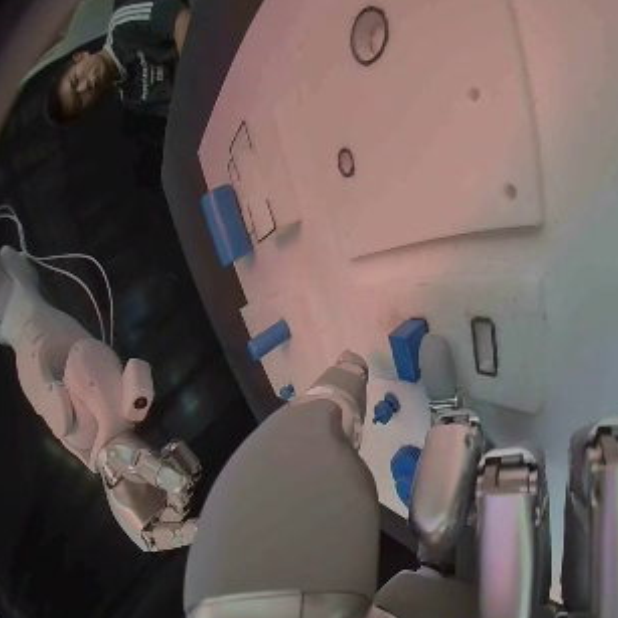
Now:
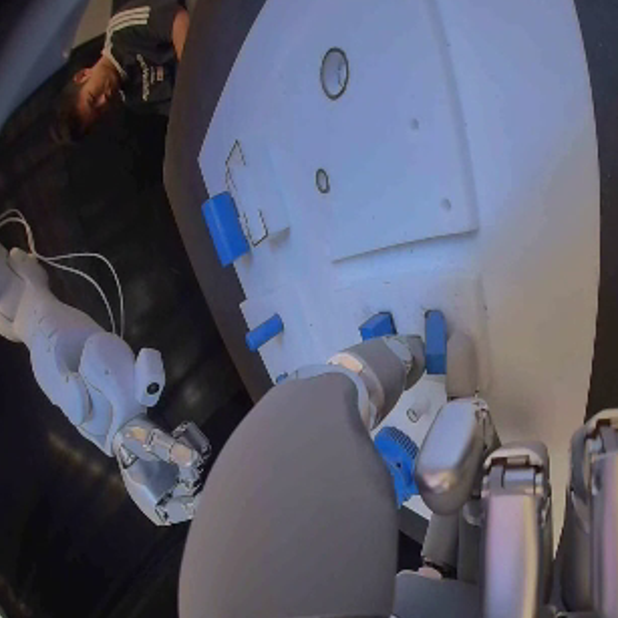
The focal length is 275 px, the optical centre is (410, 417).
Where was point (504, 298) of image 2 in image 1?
[568, 307]
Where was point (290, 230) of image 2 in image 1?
[302, 223]
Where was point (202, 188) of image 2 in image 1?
[201, 181]
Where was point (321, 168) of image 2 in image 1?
[345, 147]
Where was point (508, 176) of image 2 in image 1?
[583, 165]
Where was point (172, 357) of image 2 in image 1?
[167, 366]
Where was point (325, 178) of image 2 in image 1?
[349, 159]
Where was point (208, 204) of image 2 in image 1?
[207, 198]
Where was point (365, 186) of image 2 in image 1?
[402, 166]
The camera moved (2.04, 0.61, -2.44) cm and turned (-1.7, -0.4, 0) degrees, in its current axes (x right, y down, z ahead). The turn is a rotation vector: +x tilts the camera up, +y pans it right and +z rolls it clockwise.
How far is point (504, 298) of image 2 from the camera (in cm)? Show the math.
Same point in image 1: (568, 307)
Lens distortion: too large to triangulate
Estimated depth ≈ 11.8 cm
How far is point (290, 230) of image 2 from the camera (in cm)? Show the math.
Same point in image 1: (302, 223)
Lens distortion: too large to triangulate
Estimated depth ≈ 18.6 cm
